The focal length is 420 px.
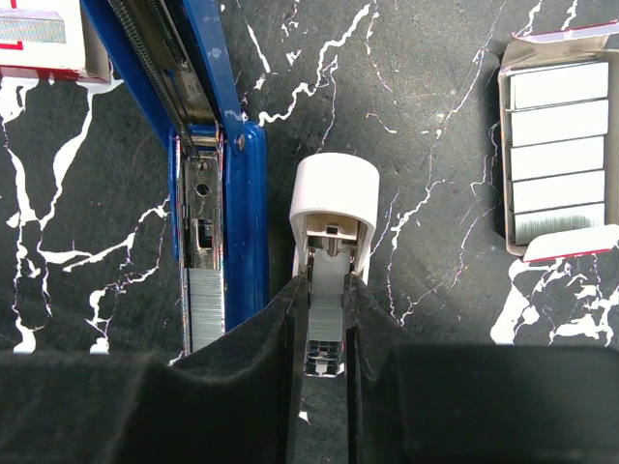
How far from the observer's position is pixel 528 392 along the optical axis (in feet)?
0.100

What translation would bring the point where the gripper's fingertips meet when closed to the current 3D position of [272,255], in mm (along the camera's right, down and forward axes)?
(-20, -9, 27)

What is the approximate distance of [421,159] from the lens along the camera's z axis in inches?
6.30

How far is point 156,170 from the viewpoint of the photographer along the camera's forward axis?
0.563 ft

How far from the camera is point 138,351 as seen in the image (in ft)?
0.640

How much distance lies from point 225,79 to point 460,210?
0.100 metres

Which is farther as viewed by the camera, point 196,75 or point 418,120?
point 418,120

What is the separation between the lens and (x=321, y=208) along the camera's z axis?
10.1 centimetres

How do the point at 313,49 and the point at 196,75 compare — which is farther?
the point at 313,49

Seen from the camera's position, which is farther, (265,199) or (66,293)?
(66,293)

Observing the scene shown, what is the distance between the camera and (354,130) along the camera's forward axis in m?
0.160

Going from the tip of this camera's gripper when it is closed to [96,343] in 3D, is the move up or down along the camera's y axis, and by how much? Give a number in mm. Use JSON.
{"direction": "down", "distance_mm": 31}

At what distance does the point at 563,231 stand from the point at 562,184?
1.9 centimetres

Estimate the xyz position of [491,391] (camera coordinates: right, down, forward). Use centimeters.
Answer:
(1.4, 1.2, 3.1)

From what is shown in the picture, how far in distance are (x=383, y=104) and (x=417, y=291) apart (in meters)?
0.078

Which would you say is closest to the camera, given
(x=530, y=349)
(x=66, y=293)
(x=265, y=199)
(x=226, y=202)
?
(x=530, y=349)

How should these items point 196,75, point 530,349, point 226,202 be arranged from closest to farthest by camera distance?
point 530,349 → point 196,75 → point 226,202

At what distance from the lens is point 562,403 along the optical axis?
0.030 meters

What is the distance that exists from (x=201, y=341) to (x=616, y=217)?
16.4 cm

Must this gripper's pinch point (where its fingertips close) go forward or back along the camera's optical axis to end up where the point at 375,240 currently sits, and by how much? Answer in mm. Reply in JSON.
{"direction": "forward", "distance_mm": 21}

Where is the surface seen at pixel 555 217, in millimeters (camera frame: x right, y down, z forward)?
(95, -5, 154)

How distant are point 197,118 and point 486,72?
0.103 metres

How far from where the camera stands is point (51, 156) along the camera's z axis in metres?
0.174

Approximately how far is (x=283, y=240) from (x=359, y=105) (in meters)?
0.061

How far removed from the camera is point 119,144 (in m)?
0.170

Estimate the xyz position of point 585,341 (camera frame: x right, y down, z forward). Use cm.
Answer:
(12.2, 4.9, 17.4)

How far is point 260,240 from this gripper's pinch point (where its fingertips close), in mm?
34
